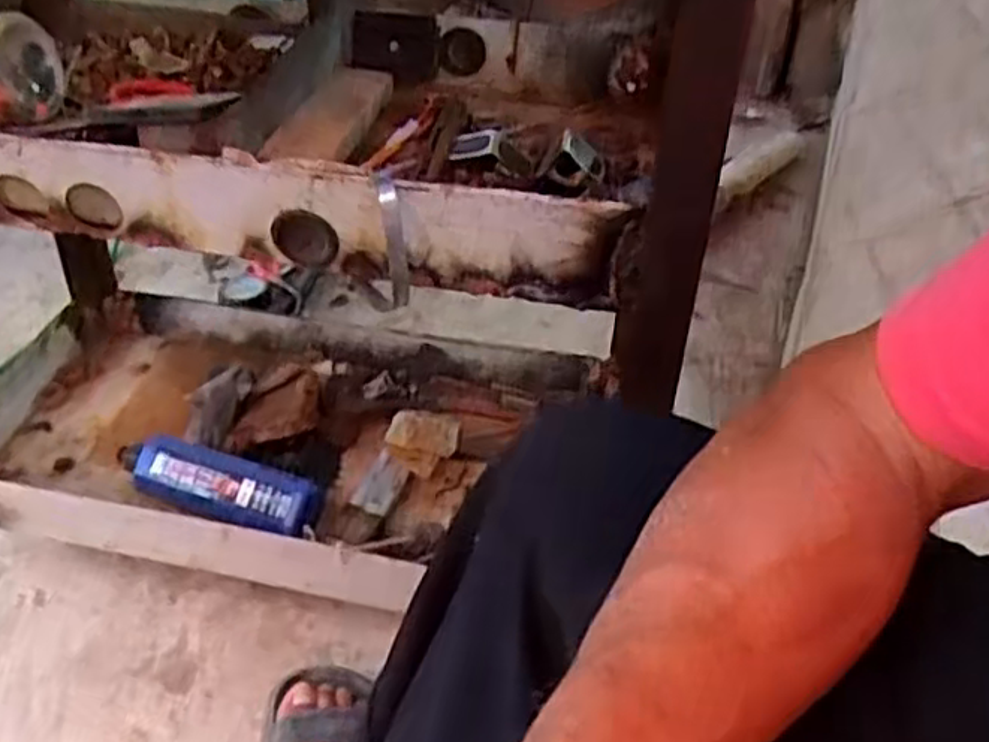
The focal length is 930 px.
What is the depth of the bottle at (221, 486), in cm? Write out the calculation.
Edge pixels: (119, 456), (317, 517)
Real size ≈ 19.3 cm
Apparent size = √((317 − 119)² + (517 − 456)²) = 207 px
Distance from the camera = focal length × real size / apparent size = 930 × 19.3 / 207 = 86.7 cm
